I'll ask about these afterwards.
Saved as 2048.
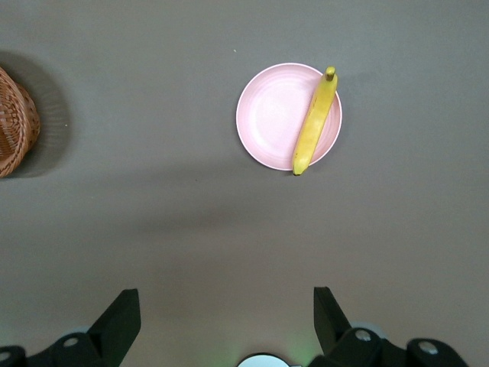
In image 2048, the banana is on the right.
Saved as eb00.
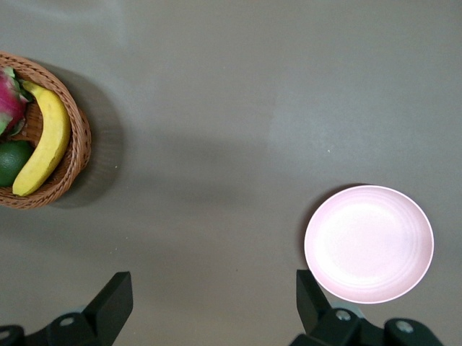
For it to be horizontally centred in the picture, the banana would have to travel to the right.
